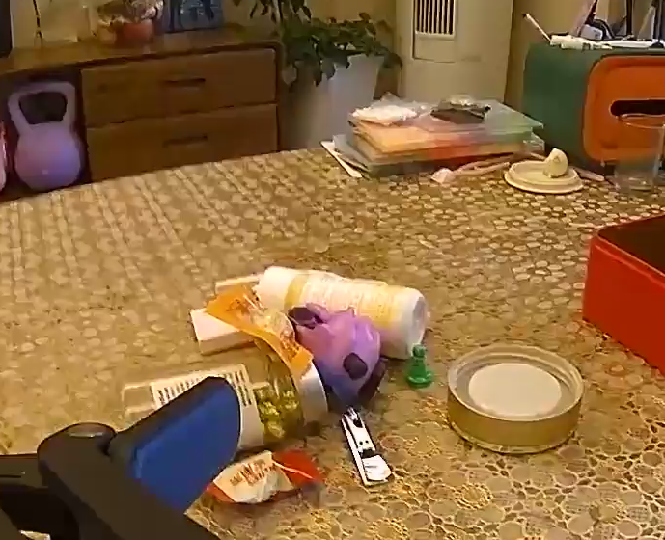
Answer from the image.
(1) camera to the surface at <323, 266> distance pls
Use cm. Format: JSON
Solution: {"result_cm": 59.8}
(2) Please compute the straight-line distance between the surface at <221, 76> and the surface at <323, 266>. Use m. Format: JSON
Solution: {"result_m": 1.291}
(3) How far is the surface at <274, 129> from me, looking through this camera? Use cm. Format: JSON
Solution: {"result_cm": 186.5}
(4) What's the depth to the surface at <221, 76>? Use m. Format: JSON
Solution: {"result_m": 1.765}
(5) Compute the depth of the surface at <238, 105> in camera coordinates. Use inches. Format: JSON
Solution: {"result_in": 71.2}
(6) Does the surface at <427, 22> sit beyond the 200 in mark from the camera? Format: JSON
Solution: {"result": false}
